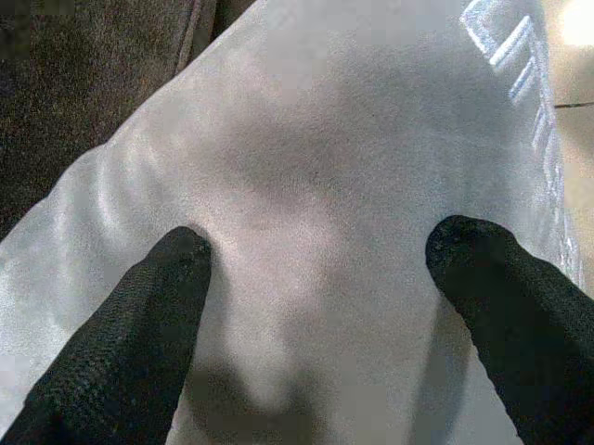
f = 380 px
From this vantage point, how far off is the surface at (x=449, y=20)? 103 millimetres
I want to know how far the surface at (x=64, y=291) is from the camera. 100 millimetres
How far off is the surface at (x=369, y=292) from whoever took this picture? 101 millimetres
Next, the distance between the surface at (x=449, y=20) and the surface at (x=64, y=291). 129 millimetres
How far is the surface at (x=400, y=375) from where the picture was taken? 100 millimetres
